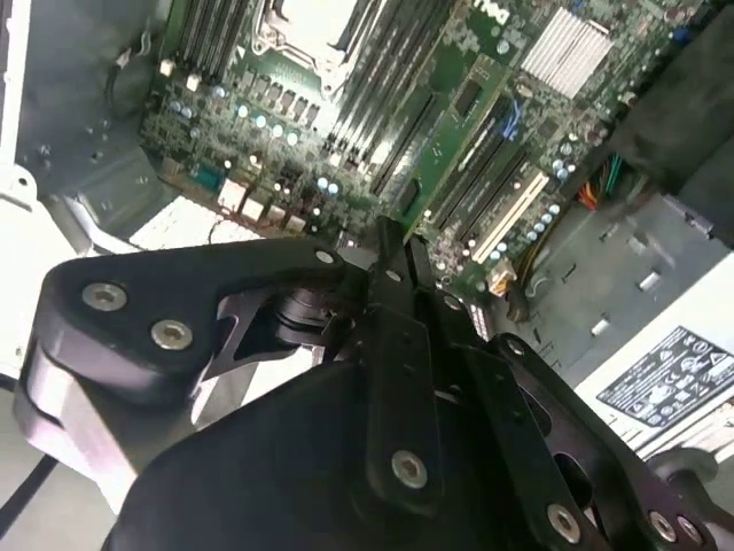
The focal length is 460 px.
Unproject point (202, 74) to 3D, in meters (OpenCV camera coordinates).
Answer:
(-0.118, -0.145, 0.328)

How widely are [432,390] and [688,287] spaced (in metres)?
0.211

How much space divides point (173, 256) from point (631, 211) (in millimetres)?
292

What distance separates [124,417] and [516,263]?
1.180ft

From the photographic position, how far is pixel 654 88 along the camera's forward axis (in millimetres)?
283

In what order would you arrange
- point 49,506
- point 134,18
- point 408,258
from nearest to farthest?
1. point 408,258
2. point 134,18
3. point 49,506

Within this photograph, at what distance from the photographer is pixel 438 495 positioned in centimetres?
6.2

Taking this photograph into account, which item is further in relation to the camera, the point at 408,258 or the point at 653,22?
the point at 653,22

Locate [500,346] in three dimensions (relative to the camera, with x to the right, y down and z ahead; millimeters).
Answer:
(35, 19, 118)

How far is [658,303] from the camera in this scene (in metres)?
0.240

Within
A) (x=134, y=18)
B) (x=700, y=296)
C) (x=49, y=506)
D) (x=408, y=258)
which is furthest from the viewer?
(x=49, y=506)

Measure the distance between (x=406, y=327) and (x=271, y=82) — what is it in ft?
0.952

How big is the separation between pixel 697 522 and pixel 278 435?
0.263 ft

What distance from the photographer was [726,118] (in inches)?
8.74

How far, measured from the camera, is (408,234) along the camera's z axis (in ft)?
0.499

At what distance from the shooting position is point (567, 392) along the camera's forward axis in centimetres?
11.1

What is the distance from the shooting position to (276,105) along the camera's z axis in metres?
0.339

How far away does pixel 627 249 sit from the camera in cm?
28.0

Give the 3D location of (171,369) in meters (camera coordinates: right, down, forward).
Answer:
(-0.028, 0.014, 0.066)

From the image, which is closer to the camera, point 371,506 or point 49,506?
point 371,506

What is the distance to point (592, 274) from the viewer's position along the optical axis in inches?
11.86

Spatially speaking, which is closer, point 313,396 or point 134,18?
point 313,396

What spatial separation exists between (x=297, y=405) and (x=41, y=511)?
6.436ft
